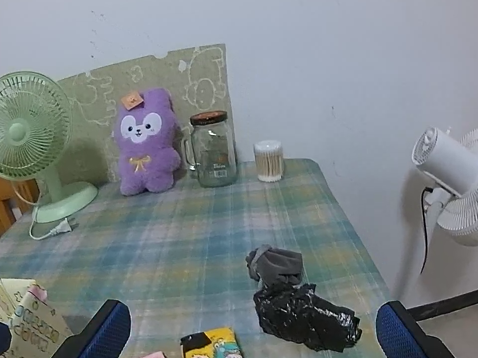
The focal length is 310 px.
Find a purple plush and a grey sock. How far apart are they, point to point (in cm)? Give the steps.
Purple plush: at (146, 144), depth ≈ 57.2 cm
Grey sock: at (278, 265), depth ≈ 32.0 cm
Difference across the image ≈ 30.9 cm
Depth difference = 57.2 − 32.0 = 25.2 cm
Straight-line distance = √(difference across the image² + depth difference²) = √(30.9² + 25.2²) = 39.9 cm
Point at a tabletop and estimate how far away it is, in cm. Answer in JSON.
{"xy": [205, 233], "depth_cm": 45.5}
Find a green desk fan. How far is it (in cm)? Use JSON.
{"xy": [24, 144], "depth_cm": 43.9}
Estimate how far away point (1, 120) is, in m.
0.404
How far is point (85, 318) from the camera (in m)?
0.314
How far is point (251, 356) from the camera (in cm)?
26.2
